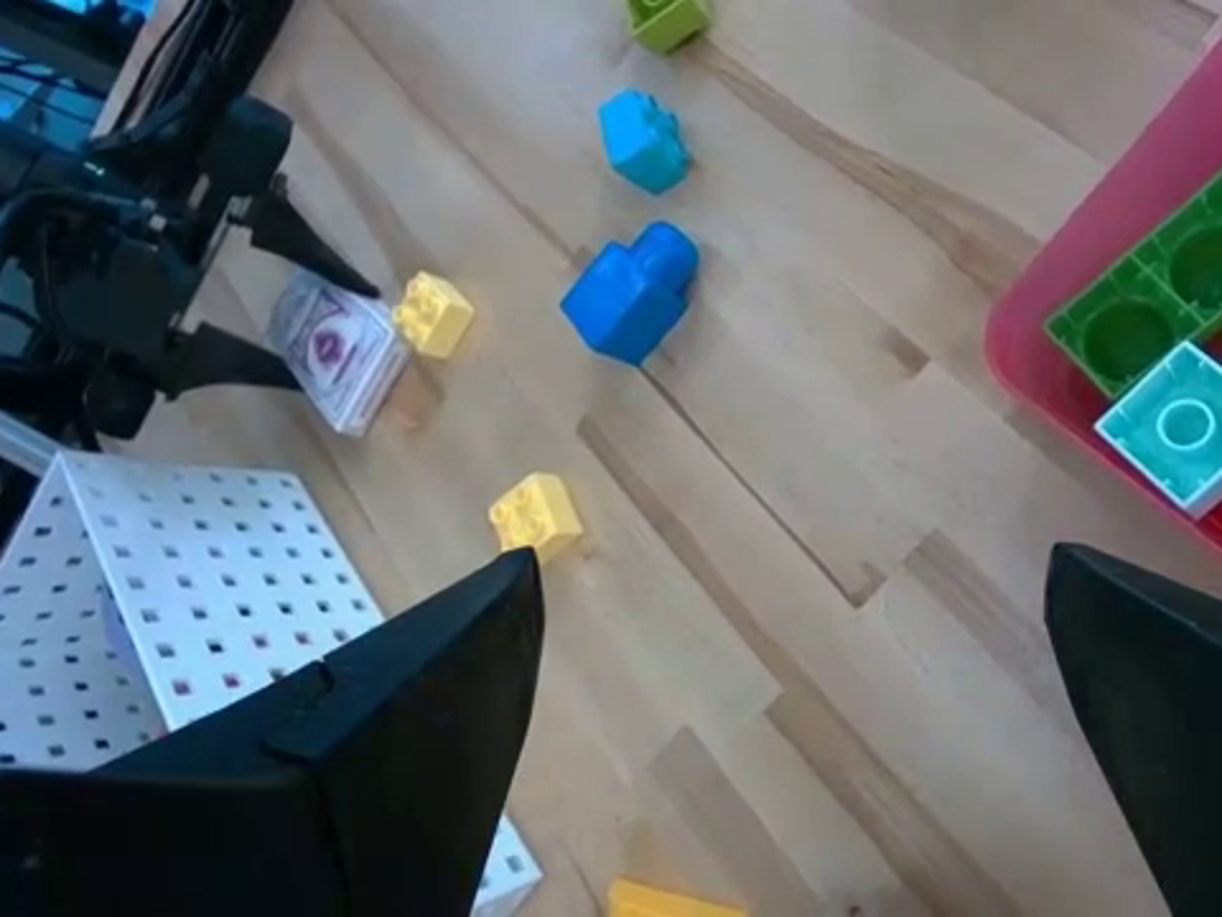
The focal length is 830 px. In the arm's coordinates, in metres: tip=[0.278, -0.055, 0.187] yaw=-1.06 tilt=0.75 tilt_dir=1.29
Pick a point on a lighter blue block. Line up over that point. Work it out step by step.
Lighter blue block: pixel (1192, 429)
Spot straight below the gripper: (1091, 587)
Error right in the picture ≈ 0.036 m
Error up in the picture ≈ 0.040 m
Picture right, in the arm's axes = (cos(yaw), sin(yaw)) = (cos(-1.06), sin(-1.06)) = (0.489, -0.872)
Picture up, in the arm's axes = (-sin(yaw), cos(yaw)) = (0.872, 0.489)
Move = error right * picture right + error up * picture up = 0.036 * (0.489, -0.872) + 0.040 * (0.872, 0.489) = (0.052, -0.012) m
Target = tip + move = (0.278, -0.055) + (0.052, -0.012) = (0.330, -0.067) m
Length of the move = sqrt(0.052^2 + (-0.012)^2) = 0.053 m
Lined up to begin with (within 0.02 m)? 0.053 >= 0.02, so no
